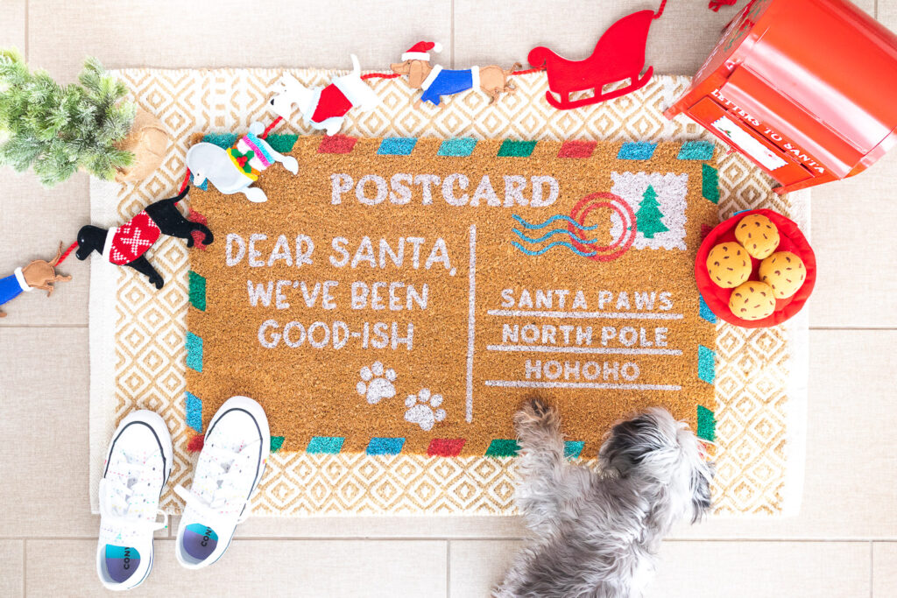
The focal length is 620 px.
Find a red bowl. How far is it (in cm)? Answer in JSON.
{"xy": [784, 245], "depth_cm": 85.6}
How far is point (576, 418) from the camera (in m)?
0.909
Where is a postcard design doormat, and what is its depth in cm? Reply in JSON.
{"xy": [455, 291], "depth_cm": 90.7}
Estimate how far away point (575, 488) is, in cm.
78.8
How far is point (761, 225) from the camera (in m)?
0.840
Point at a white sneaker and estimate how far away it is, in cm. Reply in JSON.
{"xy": [223, 481], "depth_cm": 87.9}
